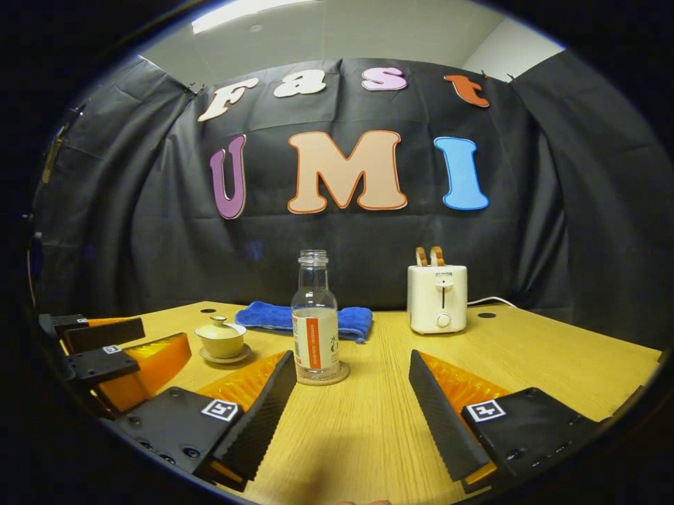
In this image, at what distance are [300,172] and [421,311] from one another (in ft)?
2.028

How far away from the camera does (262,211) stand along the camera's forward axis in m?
0.749

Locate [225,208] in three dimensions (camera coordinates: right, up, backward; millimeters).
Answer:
(-424, 188, -765)

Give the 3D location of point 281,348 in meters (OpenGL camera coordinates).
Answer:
(-0.118, -0.224, -0.416)

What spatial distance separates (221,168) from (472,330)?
1063 millimetres

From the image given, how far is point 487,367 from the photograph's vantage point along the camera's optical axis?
0.260 m

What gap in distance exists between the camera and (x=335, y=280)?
72.8 cm

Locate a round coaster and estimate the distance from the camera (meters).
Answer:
(342, 374), 0.298 meters

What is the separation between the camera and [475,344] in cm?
37.0

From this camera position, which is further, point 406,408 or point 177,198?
point 177,198

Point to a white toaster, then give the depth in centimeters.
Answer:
(438, 298), 45.5 centimeters

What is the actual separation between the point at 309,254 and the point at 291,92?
0.914m

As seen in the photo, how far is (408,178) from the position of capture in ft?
2.235

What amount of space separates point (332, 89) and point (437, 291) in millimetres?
950

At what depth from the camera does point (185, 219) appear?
812mm

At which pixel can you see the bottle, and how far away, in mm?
(315, 319), 280 mm

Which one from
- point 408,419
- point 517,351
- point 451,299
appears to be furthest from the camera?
point 451,299

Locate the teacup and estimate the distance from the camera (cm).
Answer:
[221, 339], 30.3 cm

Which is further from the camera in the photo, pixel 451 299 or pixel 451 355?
pixel 451 299

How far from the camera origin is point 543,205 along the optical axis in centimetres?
57.1

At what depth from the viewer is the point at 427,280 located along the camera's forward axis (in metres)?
0.471
